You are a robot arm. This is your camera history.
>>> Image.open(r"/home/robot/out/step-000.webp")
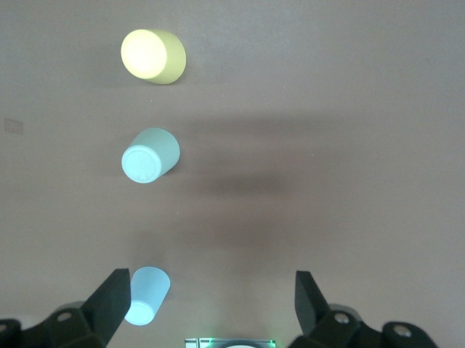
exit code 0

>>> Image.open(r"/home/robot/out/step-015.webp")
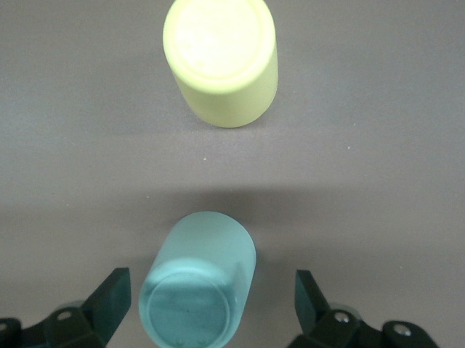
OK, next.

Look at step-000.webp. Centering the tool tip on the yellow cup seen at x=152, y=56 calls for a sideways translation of 87 mm left.
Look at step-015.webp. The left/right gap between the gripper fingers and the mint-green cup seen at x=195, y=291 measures 9 mm left.
